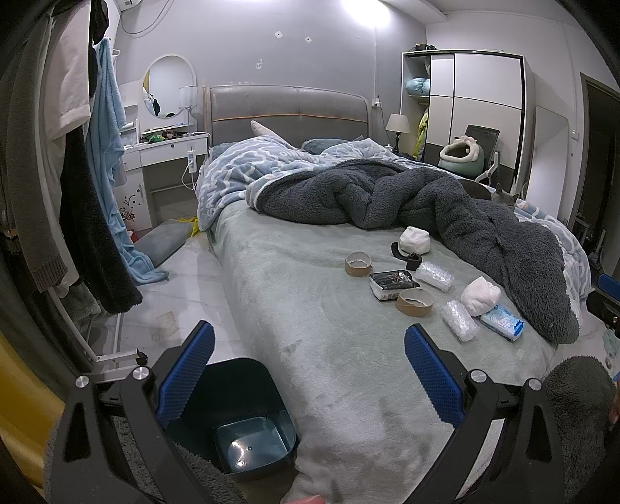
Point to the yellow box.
I can't spot any yellow box.
Find a dark blue bin. Give the pixel, then the depth in m.
(248,430), 0.49 m
Give me the direct distance from point (461,219) to point (507,206). Roughly is fine. Use a full sentence.
Taking depth into account, point (461,219) and point (507,206) are 0.16 m apart.
How much greater is the camera distance to point (235,68) than to point (286,244)? Roughly is fine. Use a full sentence.
Compared with point (286,244), point (235,68) is farther from the lens by 0.92 m.
